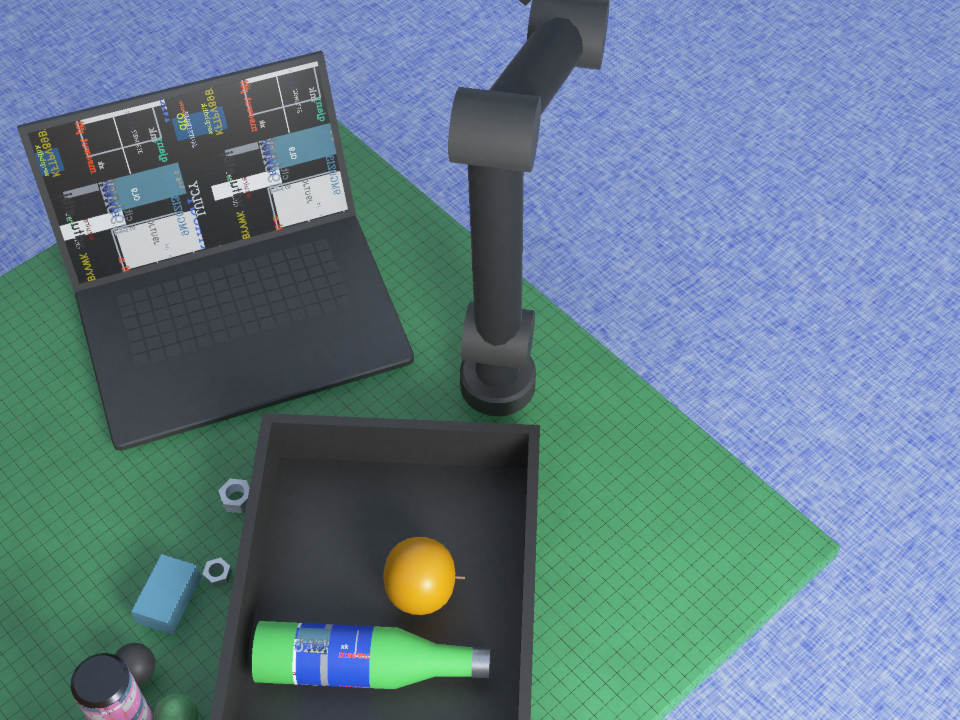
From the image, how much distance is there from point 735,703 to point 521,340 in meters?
0.850

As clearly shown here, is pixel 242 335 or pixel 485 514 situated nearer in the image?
pixel 485 514

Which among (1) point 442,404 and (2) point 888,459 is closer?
(1) point 442,404

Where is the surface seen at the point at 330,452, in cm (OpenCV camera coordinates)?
(-16.6, 10.2, 151.9)

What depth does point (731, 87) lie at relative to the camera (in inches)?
110.46

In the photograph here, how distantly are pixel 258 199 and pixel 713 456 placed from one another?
628 mm

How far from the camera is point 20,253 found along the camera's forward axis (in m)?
2.554

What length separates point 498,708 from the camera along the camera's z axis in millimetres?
1363

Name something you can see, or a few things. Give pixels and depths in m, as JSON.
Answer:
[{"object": "bottle", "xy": [357, 656], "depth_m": 1.334}, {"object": "laptop", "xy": [214, 248], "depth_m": 1.690}]

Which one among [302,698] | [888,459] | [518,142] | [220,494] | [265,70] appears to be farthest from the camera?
[888,459]

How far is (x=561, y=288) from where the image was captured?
8.210 feet

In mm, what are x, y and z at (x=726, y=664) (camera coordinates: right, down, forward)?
(374, 462, 2080)

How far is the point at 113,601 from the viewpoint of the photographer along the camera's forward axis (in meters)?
1.435

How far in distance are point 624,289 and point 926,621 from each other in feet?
2.564

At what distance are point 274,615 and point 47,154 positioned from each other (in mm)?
588

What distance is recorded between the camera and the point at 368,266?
5.515ft

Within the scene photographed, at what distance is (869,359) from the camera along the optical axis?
2.409 m

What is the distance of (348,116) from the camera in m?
2.760
